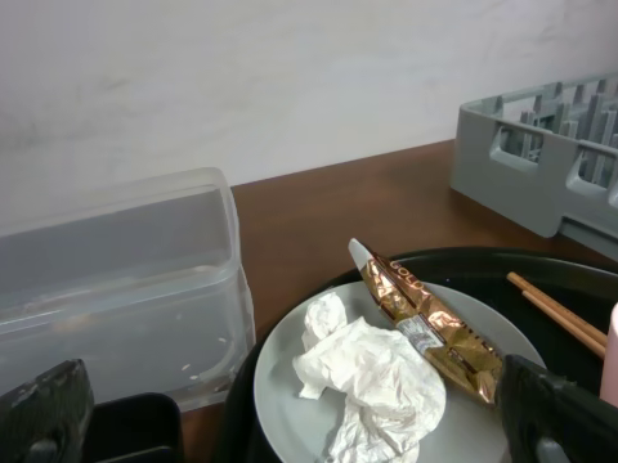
**Question:** Suppose the wrapper and a cup placed at the exact middle of the image trade positions. Which way does the wrapper travel, left or right?
[A] left
[B] right
**Answer:** [A] left

**Question:** If horizontal pixel positions are counted from the image's left edge, is the wrapper's value smaller or larger than the gripper's?
[A] larger
[B] smaller
**Answer:** [A] larger

